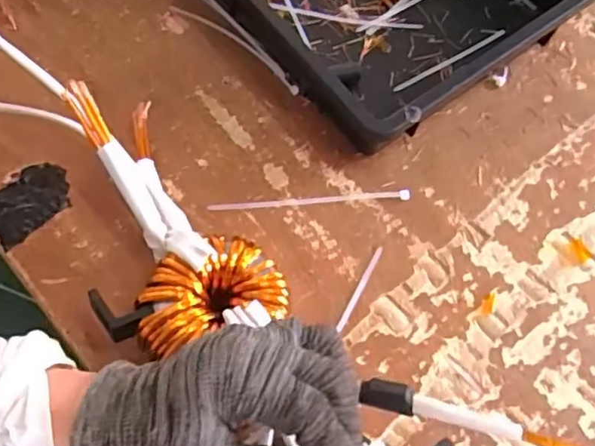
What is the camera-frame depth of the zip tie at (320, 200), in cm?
44.0
